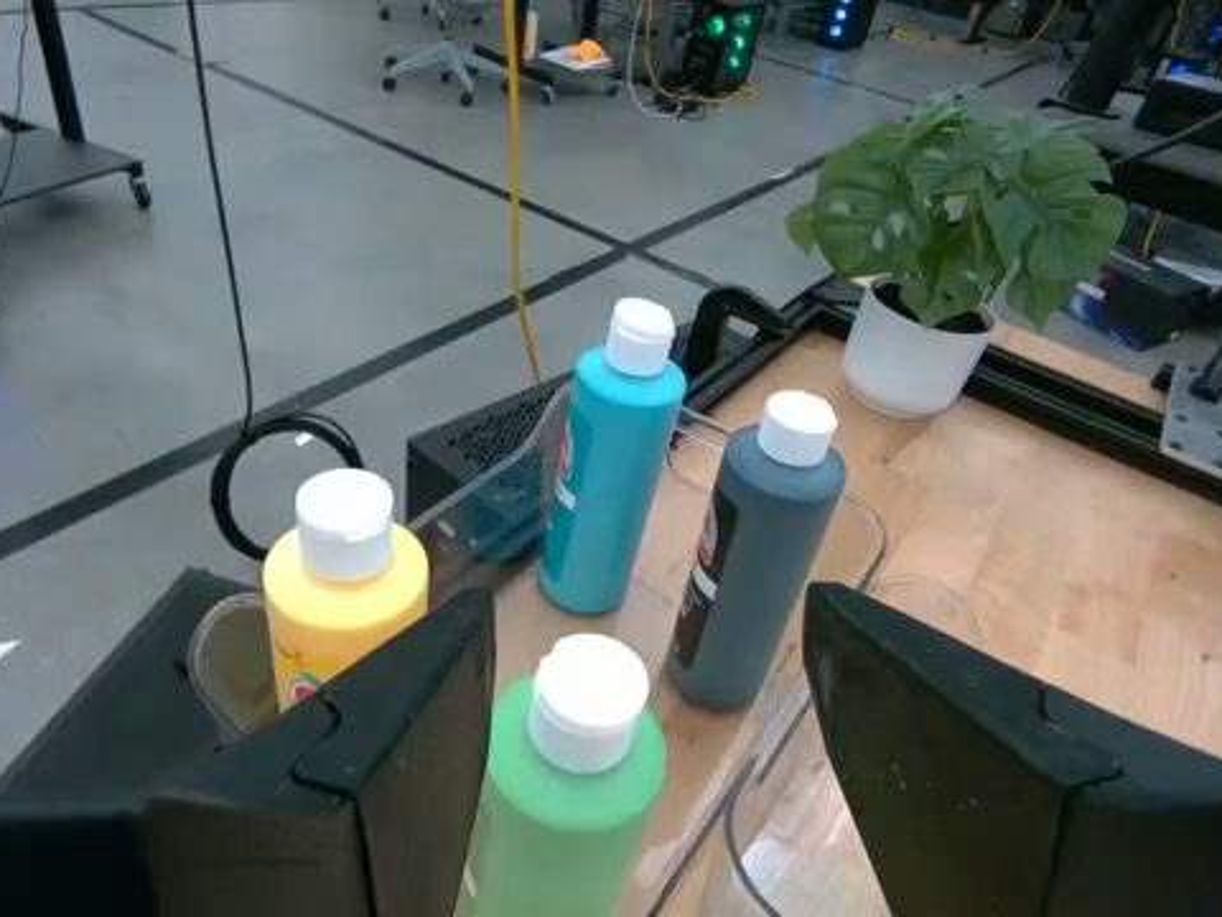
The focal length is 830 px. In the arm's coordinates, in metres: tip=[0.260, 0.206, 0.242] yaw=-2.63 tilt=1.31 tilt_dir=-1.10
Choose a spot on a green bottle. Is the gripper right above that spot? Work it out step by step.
Green bottle: pixel (574, 765)
Going straight down, the gripper lands: below the image
Offset right in the image ~ 0.005 m
Offset up in the image ~ 0.045 m
Image right, in the arm's axes = (cos(yaw), sin(yaw)) = (cos(-2.63), sin(-2.63)) = (-0.872, -0.490)
Image up, in the arm's axes = (-sin(yaw), cos(yaw)) = (0.490, -0.872)
Move = offset right * image right + offset up * image up = 0.005 * (-0.872, -0.490) + 0.045 * (0.490, -0.872) = (0.018, -0.042) m
Goal = tip + move = (0.260, 0.206) + (0.018, -0.042) = (0.278, 0.164) m
Distance to move = sqrt(0.018**2 + (-0.042)**2) = 0.046 m
Lined up (within 0.02 m)? 0.046 >= 0.02, so no
